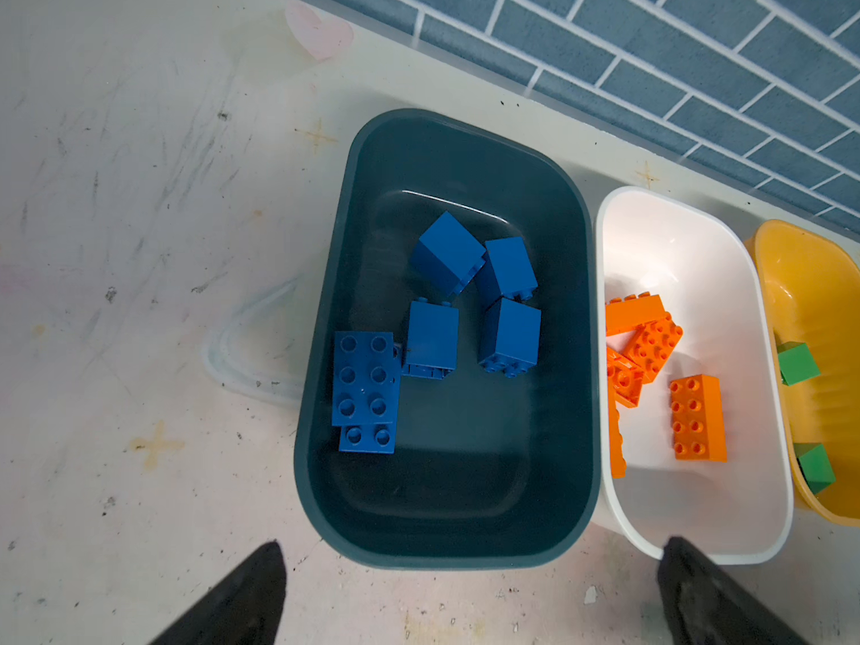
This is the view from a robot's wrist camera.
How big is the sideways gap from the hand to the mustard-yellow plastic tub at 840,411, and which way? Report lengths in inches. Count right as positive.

14

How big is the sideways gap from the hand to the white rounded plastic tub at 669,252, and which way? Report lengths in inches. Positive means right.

7

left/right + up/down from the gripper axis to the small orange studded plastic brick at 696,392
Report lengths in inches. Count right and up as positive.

7, -4

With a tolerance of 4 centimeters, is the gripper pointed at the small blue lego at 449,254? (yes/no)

Yes.

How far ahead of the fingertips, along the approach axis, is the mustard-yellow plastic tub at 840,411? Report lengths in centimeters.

23

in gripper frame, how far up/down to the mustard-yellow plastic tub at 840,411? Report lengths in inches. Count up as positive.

-5

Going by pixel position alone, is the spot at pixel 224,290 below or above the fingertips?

Above.

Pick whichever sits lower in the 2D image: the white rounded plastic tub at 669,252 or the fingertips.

The fingertips.

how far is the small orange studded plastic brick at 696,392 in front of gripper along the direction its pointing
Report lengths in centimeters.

20

